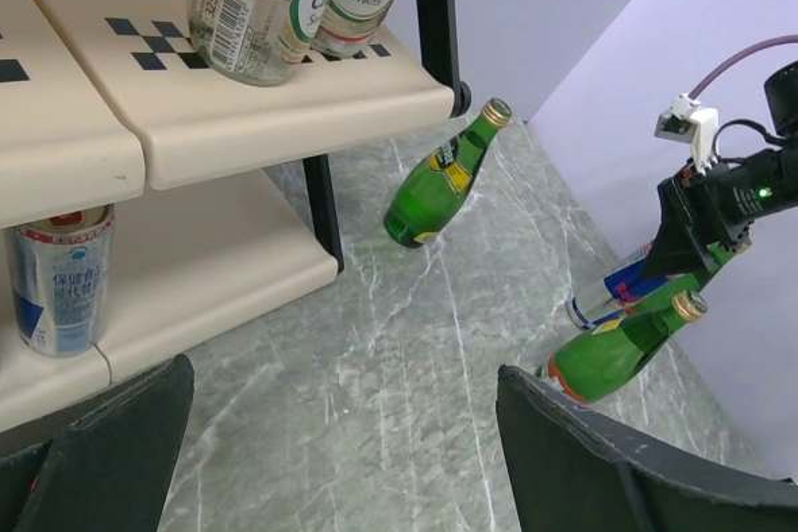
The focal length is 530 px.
With fake shallow focus locked on the nearest part of the scene, which of the top tier at (205, 126) or the bottle at (434, 192) would look crisper?
the top tier
Sweeping your eyes across this photo in one direction, from which side, left or right, should you start so that the bottle at (434, 192) is seen before the top tier at (205, 126)?
right
Is the bottle at (434, 192) the wrong answer to 'which is more to the left in this image, the bottle at (434, 192) or the top tier at (205, 126)?'
yes
